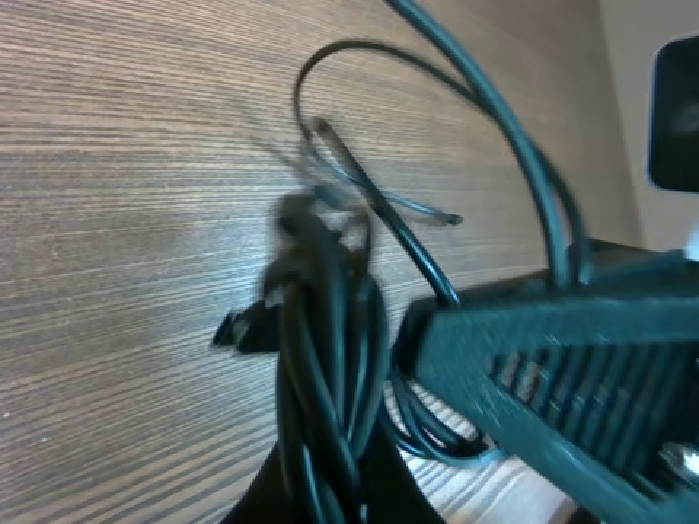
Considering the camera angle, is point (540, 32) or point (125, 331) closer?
point (125, 331)

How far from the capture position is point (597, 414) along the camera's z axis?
0.323ft

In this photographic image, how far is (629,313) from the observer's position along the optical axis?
9.3 centimetres

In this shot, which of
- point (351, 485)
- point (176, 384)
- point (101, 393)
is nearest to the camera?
point (351, 485)

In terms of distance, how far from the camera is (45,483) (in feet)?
0.521

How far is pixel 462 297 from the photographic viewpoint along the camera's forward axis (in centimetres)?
9.8

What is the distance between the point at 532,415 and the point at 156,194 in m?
0.170

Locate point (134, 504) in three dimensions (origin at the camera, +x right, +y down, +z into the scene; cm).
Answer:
(-8.3, 9.4, 17.8)

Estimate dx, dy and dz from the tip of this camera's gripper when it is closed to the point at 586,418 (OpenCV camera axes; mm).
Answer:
(52, -1, 3)

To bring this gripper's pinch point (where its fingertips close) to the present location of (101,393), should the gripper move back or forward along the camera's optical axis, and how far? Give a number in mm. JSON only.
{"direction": "forward", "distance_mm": 80}

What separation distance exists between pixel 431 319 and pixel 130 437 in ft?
0.482

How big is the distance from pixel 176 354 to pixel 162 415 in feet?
0.082

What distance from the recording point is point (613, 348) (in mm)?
95

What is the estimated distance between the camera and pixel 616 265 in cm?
11.3

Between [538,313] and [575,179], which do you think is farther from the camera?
[575,179]

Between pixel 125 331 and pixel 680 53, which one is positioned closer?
pixel 680 53

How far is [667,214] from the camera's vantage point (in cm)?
75.8

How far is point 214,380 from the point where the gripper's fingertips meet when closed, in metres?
0.129

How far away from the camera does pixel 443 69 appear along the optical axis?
15.27 inches

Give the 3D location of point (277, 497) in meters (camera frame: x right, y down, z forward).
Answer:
(-0.010, 0.033, 0.065)

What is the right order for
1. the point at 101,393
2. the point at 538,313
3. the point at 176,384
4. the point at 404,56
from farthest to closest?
1. the point at 404,56
2. the point at 176,384
3. the point at 101,393
4. the point at 538,313

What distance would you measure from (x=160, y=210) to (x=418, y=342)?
150mm

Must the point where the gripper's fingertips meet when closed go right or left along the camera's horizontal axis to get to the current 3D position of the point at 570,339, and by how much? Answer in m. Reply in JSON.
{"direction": "right", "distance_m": 0.047}

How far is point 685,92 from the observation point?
128mm

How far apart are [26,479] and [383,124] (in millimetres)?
270

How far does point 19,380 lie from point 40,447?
24mm

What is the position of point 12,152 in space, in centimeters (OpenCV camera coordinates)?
(-12.0, -3.9, 16.4)
